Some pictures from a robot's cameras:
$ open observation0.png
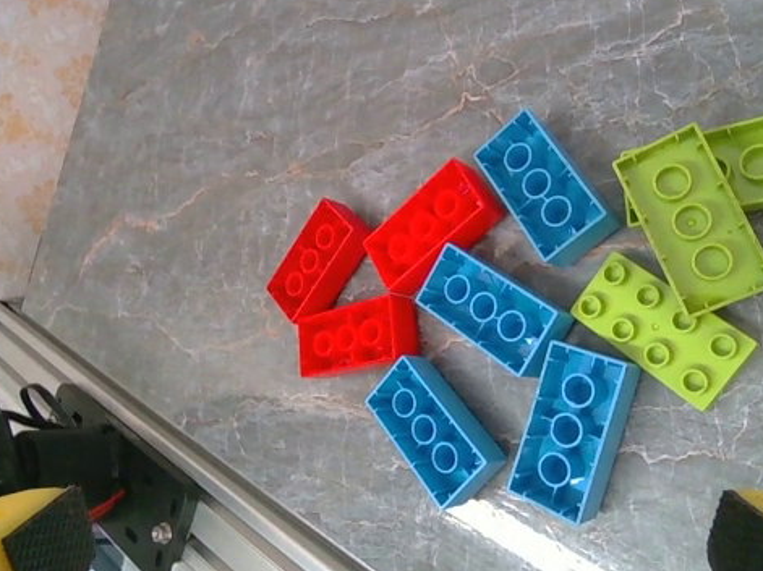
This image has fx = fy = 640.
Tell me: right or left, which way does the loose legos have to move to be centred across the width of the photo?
left
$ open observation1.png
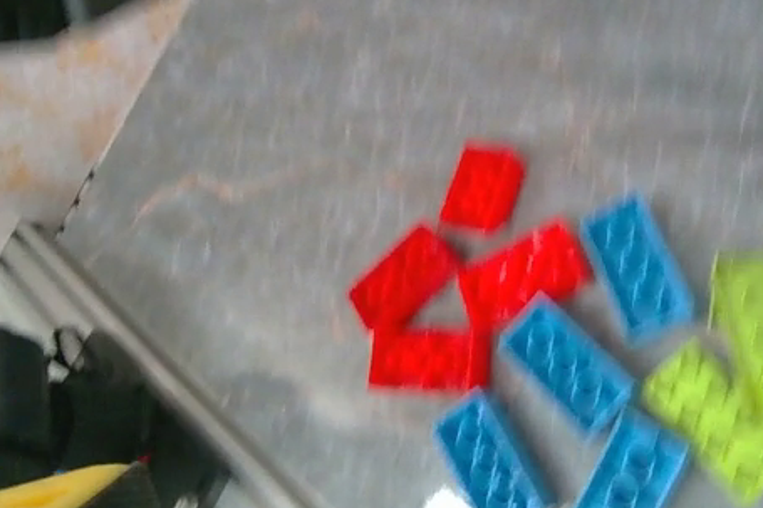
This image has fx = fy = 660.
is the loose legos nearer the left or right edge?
right
